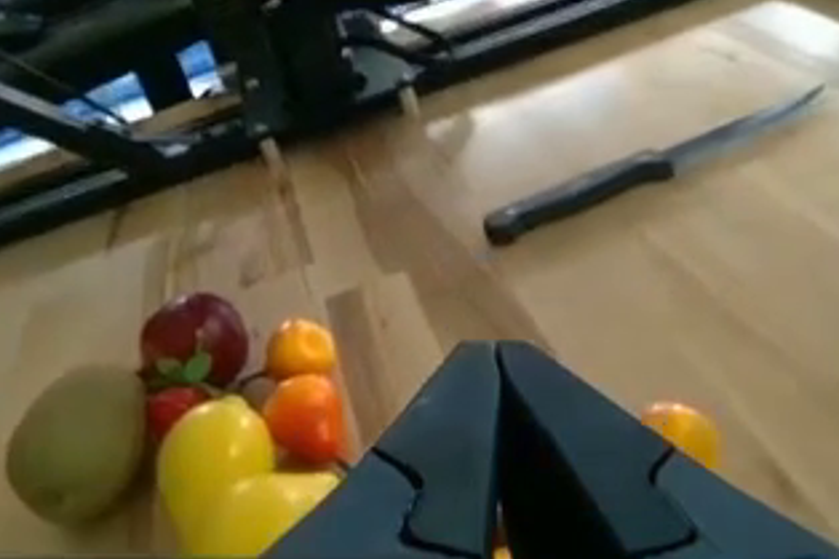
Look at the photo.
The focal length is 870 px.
I'm curious how wide the red apple is. Measure in m. Roughly is fine. Just the number.
Answer: 0.05
